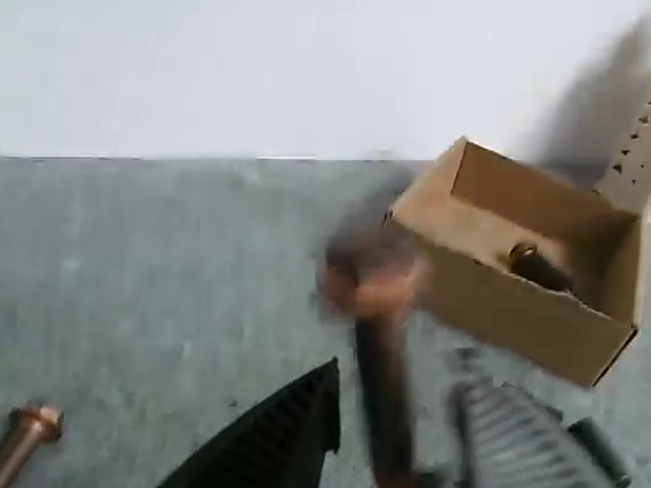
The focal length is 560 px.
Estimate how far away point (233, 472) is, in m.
0.094
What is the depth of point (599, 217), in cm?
42.3
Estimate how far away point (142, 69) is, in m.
0.360
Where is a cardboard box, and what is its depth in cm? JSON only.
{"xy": [477, 202], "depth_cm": 45.7}
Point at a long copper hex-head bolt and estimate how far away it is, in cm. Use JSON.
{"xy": [36, 424], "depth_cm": 21.6}
